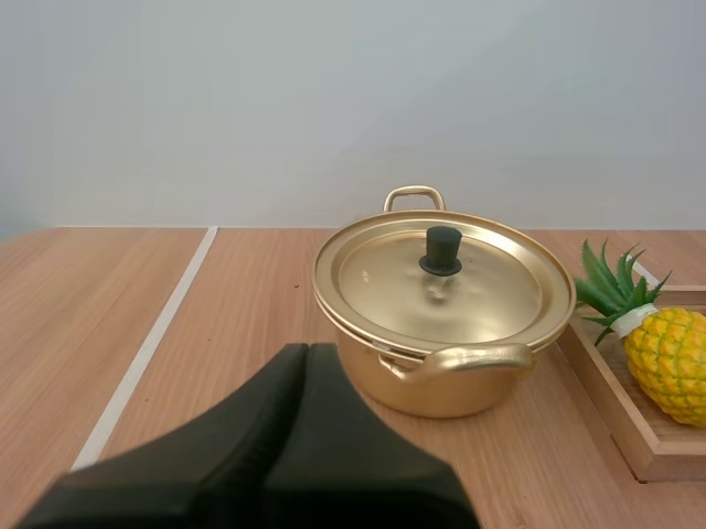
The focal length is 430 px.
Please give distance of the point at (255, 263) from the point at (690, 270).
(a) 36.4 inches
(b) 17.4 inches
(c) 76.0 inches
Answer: b
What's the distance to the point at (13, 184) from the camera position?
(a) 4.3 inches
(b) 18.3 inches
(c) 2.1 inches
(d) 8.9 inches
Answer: b
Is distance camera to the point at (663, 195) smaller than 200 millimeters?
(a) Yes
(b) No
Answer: b
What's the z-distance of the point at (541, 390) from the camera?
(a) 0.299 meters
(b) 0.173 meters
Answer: a
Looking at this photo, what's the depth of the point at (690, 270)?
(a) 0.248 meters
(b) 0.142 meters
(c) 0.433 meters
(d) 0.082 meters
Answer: c
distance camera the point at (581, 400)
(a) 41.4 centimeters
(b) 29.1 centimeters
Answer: b
